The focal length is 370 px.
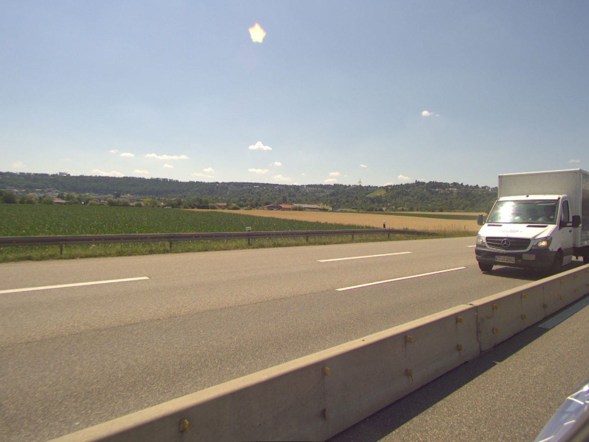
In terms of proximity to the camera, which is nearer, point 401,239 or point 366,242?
point 366,242

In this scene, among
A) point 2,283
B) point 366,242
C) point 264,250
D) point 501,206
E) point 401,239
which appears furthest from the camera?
point 401,239

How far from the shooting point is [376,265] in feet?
37.9

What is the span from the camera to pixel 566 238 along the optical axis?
10109 millimetres

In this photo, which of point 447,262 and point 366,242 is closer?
point 447,262

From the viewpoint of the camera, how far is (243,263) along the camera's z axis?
11.7 meters

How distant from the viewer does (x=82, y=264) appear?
1092cm

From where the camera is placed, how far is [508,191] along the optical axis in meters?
12.4

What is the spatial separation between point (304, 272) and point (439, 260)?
19.4 ft

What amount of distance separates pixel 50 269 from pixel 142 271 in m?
2.56

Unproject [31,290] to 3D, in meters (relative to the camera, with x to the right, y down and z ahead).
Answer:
(-5.16, 1.31, 7.05)

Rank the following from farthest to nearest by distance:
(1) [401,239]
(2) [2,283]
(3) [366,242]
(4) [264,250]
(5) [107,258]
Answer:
1. (1) [401,239]
2. (3) [366,242]
3. (4) [264,250]
4. (5) [107,258]
5. (2) [2,283]

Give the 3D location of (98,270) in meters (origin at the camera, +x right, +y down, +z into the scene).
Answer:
(-5.27, 1.29, 9.69)

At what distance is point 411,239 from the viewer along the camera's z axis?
25.6 m

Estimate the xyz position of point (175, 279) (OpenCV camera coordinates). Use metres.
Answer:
(-2.84, 1.33, 8.61)

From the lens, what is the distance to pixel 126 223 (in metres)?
44.5

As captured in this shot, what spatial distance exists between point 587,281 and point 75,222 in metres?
48.1

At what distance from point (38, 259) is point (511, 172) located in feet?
52.1

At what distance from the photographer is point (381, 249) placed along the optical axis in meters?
17.2

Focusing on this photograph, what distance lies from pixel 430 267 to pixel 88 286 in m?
9.35

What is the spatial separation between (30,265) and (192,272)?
522 centimetres

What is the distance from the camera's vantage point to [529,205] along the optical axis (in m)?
11.9

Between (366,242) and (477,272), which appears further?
(366,242)
